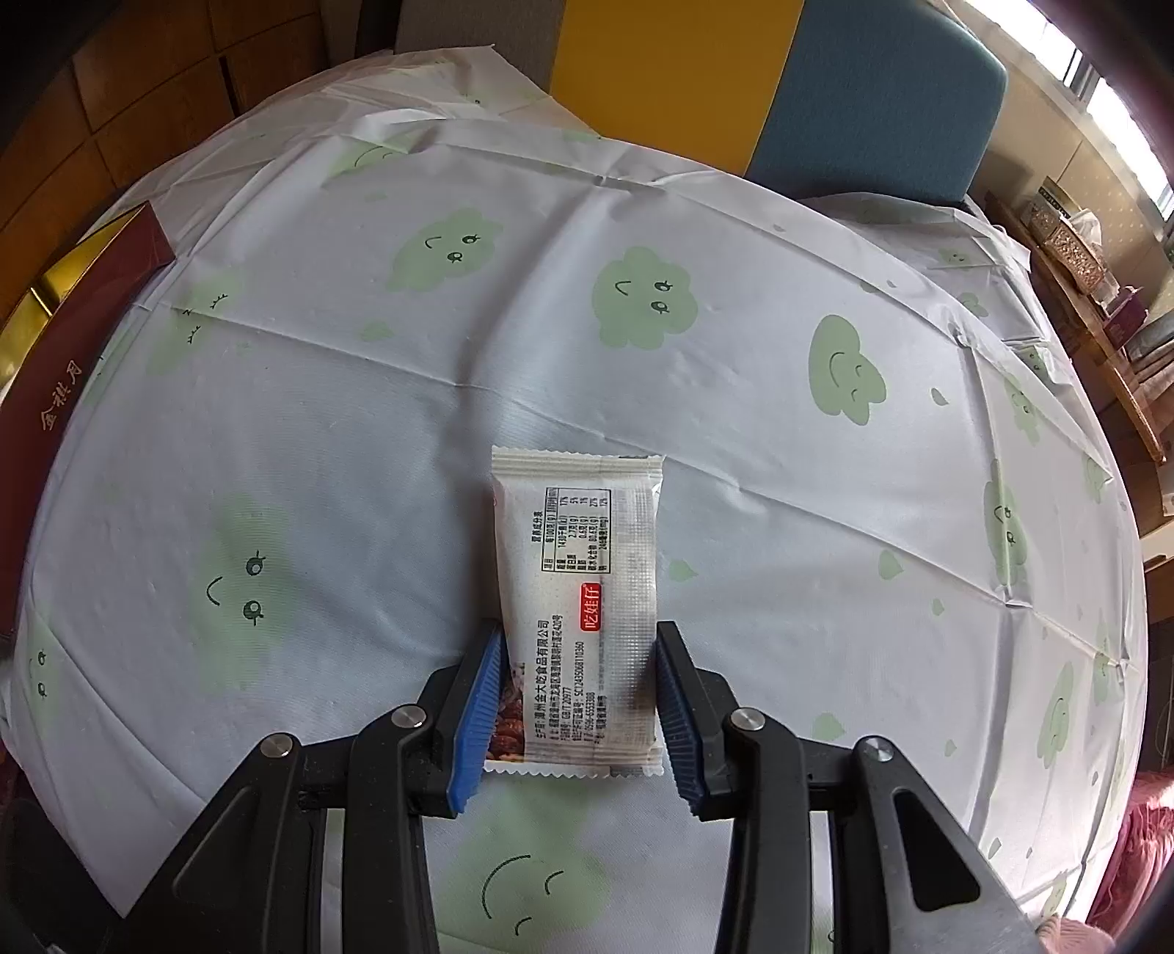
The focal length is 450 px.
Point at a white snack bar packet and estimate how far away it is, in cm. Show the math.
Position in the image: (572, 518)
Edge pixels: (502, 611), (656, 614)
Size in the image = √((656 - 502)² + (614 - 611)²) = 154 px
Physical size ≈ 3.9 cm
Depth = focal length × physical size / size in the image = 450 × 3.9 / 154 = 11.4 cm
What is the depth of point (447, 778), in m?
0.065
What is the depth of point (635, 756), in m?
0.105
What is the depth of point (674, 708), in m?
0.088
